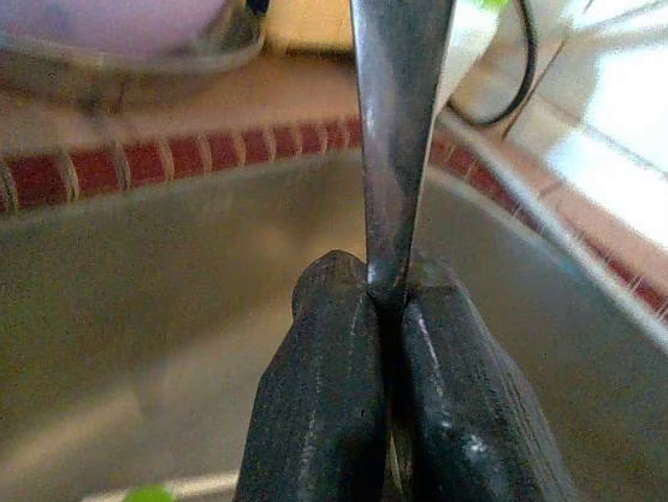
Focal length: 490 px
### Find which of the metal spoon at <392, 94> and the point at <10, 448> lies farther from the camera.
the point at <10, 448>

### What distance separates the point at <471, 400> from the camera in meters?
0.059 m

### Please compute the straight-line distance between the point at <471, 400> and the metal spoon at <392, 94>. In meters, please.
0.040 m

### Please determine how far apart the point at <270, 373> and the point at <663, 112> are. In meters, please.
0.328 m

